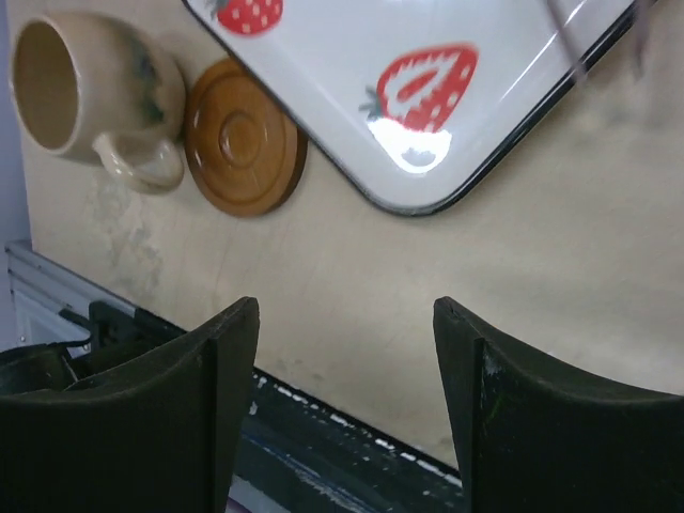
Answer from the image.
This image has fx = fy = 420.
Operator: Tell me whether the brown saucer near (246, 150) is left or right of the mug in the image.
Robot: right
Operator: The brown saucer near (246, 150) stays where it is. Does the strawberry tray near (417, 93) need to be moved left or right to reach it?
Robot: left
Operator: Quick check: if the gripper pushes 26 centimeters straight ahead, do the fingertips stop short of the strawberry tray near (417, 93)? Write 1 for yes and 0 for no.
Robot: 0
